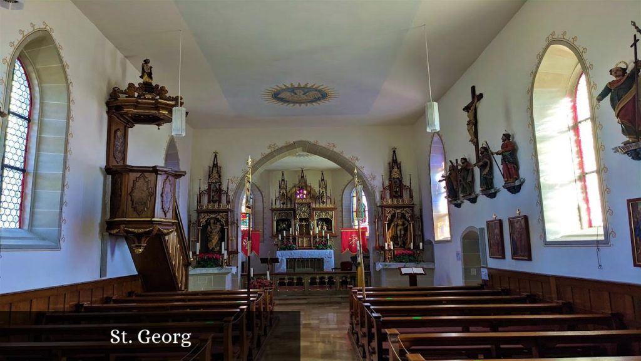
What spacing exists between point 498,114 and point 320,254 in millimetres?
10982

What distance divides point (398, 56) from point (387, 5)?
80.5 inches

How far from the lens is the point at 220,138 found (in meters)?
14.0

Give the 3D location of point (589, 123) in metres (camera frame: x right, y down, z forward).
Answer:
(3.99, -0.84, 6.35)

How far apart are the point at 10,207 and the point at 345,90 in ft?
24.5

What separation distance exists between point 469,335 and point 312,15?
18.5ft

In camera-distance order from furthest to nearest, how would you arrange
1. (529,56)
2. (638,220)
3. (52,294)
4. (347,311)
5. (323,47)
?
(347,311)
(323,47)
(529,56)
(52,294)
(638,220)

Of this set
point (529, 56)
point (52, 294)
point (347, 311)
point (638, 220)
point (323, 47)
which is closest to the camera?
point (638, 220)

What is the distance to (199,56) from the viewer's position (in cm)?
878

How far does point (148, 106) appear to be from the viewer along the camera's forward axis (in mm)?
7566

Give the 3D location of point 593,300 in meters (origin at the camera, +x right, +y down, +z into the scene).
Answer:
(3.54, 1.55, 5.56)

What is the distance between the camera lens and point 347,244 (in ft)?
64.2

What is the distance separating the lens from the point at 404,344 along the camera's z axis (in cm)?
368

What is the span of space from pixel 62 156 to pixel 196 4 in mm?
3130

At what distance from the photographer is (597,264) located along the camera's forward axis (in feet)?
18.1

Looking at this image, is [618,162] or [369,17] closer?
[618,162]

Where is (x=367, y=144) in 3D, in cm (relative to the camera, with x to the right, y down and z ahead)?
(153, -118, 1407)

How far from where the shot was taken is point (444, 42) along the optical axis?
8.39 metres

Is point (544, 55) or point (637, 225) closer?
point (637, 225)

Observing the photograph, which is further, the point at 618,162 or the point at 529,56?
the point at 529,56

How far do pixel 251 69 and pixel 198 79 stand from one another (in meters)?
1.39

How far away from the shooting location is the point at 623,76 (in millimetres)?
4605

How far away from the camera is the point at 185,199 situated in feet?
43.1
